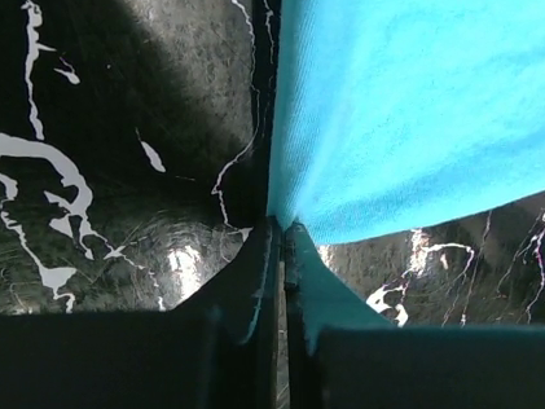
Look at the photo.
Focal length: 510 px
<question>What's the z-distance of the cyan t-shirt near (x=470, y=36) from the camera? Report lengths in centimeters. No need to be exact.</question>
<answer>Roughly 13cm.</answer>
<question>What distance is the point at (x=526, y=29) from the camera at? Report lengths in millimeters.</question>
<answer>Estimated at 144mm.</answer>
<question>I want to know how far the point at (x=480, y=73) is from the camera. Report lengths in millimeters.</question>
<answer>144mm.</answer>
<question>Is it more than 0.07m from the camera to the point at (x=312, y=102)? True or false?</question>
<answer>True</answer>
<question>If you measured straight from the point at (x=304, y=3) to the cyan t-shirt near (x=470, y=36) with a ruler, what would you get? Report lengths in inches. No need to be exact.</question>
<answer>It comes to 2in.</answer>
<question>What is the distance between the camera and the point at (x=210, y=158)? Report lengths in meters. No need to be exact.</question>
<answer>Its depth is about 0.13m.</answer>
